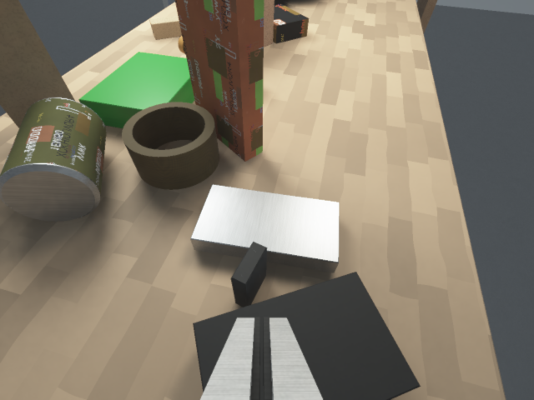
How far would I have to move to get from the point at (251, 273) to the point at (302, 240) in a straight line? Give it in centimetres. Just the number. 6.9
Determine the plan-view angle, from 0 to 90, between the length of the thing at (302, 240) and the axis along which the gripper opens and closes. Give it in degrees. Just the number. 10
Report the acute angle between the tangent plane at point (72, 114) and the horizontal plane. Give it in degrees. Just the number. 35
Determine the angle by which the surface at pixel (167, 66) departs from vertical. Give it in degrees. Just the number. 90
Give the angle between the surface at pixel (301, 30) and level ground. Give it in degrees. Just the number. 90
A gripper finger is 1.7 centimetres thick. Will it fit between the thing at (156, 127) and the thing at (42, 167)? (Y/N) Y
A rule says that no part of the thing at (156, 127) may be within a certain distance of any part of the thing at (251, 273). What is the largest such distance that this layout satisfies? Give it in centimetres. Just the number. 12.2
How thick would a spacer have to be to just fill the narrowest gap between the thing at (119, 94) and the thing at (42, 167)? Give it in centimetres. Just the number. 3.6
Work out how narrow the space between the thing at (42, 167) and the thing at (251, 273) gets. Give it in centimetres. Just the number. 16.0
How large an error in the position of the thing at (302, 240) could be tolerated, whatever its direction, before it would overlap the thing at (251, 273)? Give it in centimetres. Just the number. 1.0
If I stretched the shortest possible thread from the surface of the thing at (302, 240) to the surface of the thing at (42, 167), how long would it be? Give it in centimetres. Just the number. 9.8
